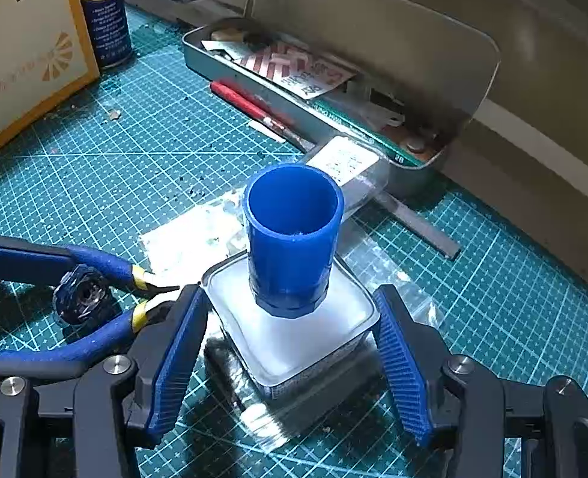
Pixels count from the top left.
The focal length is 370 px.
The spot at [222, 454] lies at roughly 4.3 inches from the camera.
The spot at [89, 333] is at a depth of 5.1 inches.
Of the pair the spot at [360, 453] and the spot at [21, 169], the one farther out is the spot at [21, 169].
